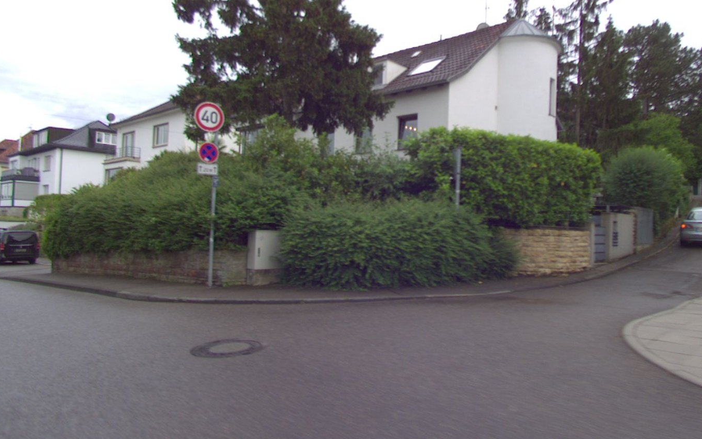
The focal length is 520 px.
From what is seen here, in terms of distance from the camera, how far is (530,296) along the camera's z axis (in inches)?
413

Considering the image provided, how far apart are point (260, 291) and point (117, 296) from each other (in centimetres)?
286

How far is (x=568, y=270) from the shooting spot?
13.6 meters

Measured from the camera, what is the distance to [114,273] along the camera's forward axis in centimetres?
1506

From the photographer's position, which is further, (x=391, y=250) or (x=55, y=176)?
(x=55, y=176)

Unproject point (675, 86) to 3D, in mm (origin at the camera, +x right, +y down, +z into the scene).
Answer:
(27841, -11105, 42010)

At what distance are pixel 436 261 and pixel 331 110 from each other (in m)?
9.38

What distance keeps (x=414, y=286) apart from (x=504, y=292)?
76.7 inches

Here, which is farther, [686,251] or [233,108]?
[686,251]

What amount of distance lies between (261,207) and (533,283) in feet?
21.8

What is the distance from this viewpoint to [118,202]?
1437 centimetres

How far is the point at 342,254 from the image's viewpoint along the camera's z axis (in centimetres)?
1014

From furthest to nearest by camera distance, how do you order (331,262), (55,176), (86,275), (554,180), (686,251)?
1. (55,176)
2. (686,251)
3. (86,275)
4. (554,180)
5. (331,262)

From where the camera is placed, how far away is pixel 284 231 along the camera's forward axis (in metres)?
10.9

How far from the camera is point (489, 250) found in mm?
12309

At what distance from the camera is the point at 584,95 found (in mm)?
32670

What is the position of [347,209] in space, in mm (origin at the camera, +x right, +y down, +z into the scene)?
(-59, -204, 10880)

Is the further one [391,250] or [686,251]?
[686,251]

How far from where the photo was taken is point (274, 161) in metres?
12.3

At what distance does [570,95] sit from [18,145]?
79.9m

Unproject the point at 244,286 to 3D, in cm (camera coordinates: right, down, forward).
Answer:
(-225, 138, 1136)

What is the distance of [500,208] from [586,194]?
3.70m

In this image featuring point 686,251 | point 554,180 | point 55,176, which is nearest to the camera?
point 554,180
